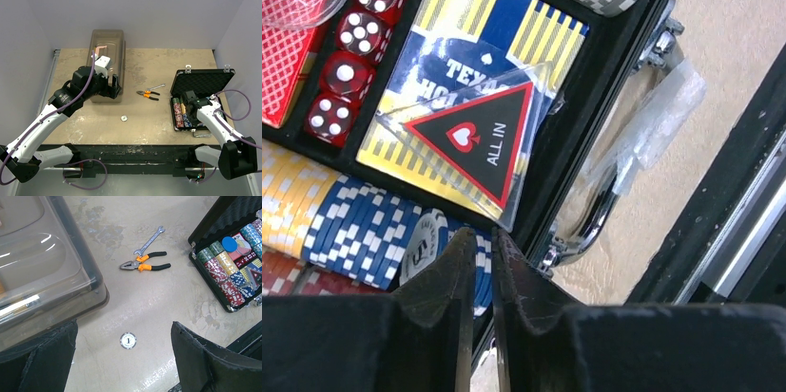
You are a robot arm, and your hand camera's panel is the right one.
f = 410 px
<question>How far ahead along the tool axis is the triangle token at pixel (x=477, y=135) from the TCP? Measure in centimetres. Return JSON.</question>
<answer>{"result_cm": 4.0}</answer>
